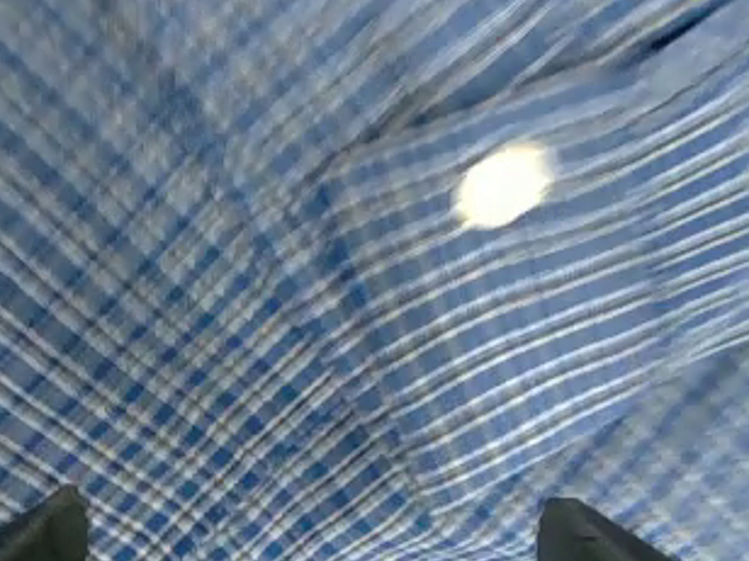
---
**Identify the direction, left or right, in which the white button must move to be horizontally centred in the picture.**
left

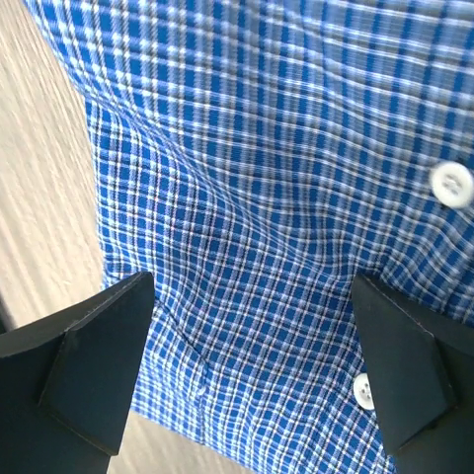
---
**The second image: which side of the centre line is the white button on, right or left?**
right

